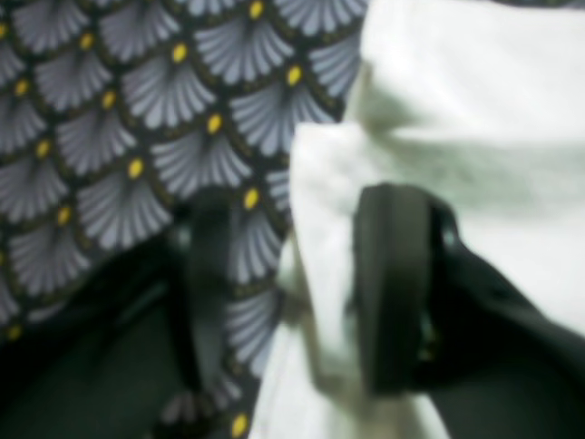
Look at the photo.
Input: What's the camera's distance to the spot at pixel 560,419? Answer in a sentence.
Output: That's 6.0 cm.
Input: camera to the spot at pixel 82,386 distance pls
Tell me briefly.
Output: 6.6 cm or so.
Input: The spot at pixel 81,362 is how far from the camera? Tell me briefly.
Output: Estimated at 6.6 cm.
Input: Distance of the spot at pixel 527,12 from the lens? Tell me briefly.
Output: Around 13.3 cm.
Input: How far does the camera sit from the spot at pixel 42,258? Answer in a sentence.
Output: It's 15.5 cm away.
Input: The spot at pixel 16,33 is how far from the camera? Tell me briefly.
Output: About 18.3 cm from the camera.
Input: Give me the depth of the spot at pixel 54,234. Answer in a sentence.
Output: It's roughly 15.6 cm from the lens.
Input: What's the straight distance from the spot at pixel 81,362 over to the spot at pixel 82,386? Tell me briefly.
Output: approx 0.3 cm
